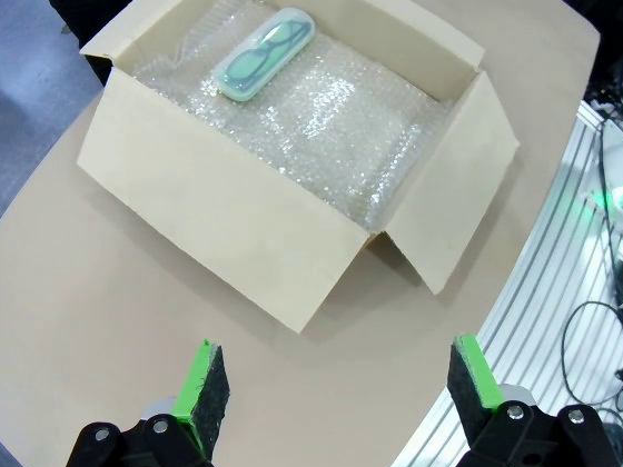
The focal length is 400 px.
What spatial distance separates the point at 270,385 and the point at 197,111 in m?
0.345

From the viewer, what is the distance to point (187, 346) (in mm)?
428

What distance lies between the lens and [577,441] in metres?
0.079

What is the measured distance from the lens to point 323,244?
381mm

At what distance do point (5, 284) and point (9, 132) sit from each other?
1.410 metres

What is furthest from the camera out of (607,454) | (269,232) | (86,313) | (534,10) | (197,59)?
(534,10)

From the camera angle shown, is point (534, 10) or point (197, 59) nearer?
point (197, 59)

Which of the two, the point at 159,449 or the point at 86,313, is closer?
the point at 159,449

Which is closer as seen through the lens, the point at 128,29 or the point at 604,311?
the point at 128,29

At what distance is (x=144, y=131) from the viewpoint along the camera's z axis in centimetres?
40.1

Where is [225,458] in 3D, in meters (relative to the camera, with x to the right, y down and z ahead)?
(-0.098, 0.254, 0.401)

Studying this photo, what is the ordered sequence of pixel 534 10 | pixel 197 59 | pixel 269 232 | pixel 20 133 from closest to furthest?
pixel 269 232 → pixel 197 59 → pixel 534 10 → pixel 20 133

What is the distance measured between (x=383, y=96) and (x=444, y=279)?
25.8cm

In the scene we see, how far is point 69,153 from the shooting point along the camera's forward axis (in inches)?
18.45

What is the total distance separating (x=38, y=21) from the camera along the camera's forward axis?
1.517 m

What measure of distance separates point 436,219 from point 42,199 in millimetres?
488

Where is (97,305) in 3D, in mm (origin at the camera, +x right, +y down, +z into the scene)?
(-254, 84, 428)

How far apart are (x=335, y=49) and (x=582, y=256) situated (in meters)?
0.591

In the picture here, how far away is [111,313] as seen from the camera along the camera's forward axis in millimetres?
428

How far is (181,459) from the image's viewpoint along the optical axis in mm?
85

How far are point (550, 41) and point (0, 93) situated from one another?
209.1cm

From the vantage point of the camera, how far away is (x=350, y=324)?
0.449 m

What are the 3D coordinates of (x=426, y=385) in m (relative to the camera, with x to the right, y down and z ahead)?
(0.135, 0.178, 0.439)
